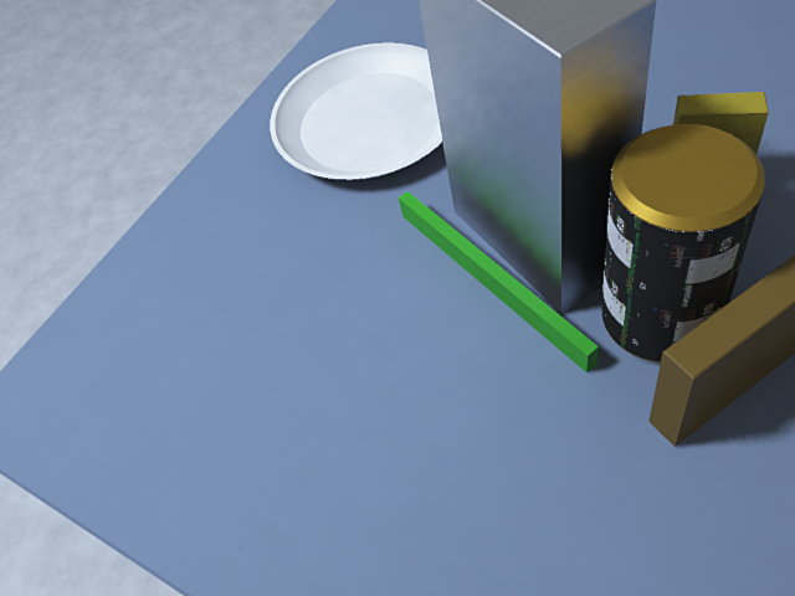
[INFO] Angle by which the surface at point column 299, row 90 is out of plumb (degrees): 48
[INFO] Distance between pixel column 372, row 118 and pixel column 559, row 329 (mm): 240
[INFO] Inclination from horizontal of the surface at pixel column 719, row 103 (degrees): 0
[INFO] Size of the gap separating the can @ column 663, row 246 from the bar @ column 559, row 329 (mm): 16
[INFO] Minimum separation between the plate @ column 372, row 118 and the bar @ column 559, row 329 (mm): 23
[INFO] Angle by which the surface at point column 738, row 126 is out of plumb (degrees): 0
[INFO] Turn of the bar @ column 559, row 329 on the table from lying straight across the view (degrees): 52
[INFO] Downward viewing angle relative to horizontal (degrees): 54
